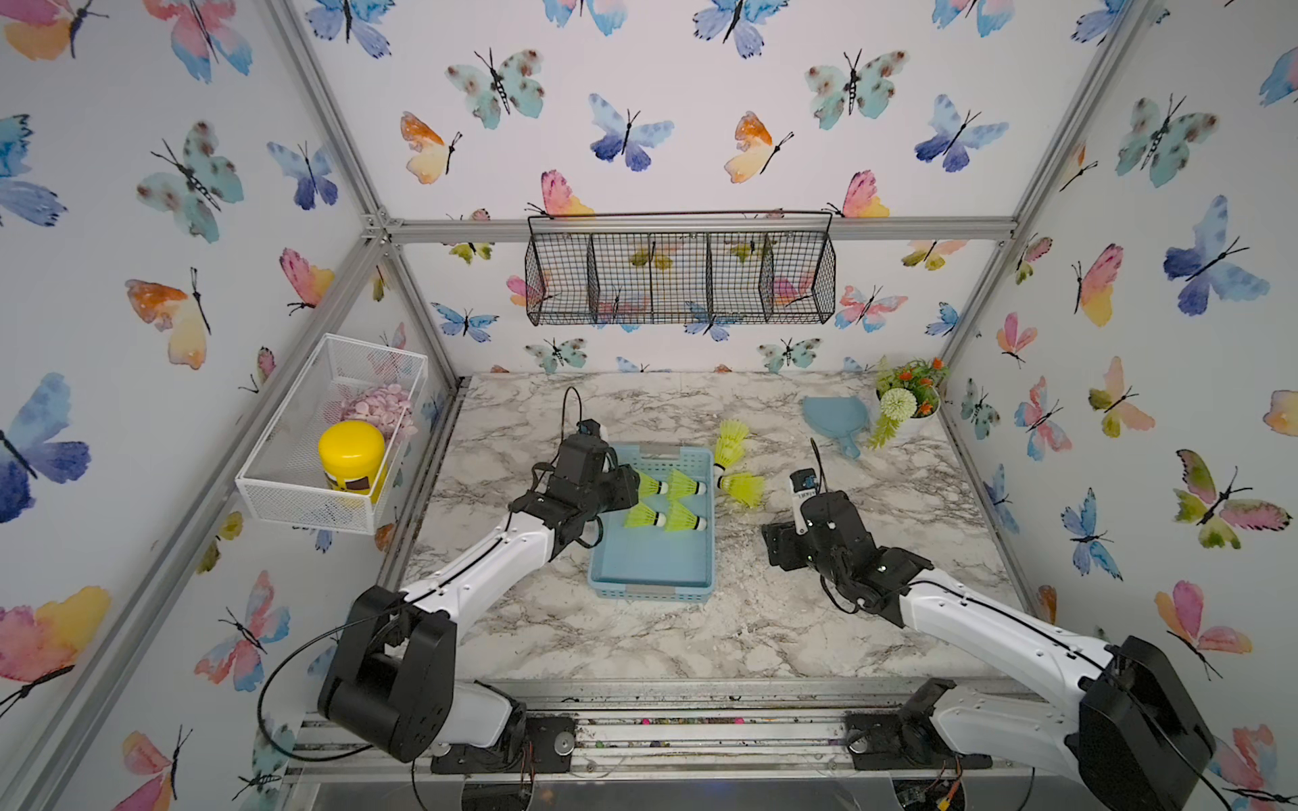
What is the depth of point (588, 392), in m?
1.216
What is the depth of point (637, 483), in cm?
86.0
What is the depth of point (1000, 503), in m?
1.046
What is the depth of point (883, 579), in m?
0.595
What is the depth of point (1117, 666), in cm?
44.3
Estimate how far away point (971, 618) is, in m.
0.518
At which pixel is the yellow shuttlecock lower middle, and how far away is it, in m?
(678, 518), 0.958 m
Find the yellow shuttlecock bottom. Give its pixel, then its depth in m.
(679, 486), 1.005 m
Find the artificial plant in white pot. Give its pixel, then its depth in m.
(907, 392), 0.989 m
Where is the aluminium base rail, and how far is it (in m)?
(748, 728), 0.768 m
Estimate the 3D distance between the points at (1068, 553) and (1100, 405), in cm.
25.4
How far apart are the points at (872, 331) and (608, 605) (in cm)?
83.2
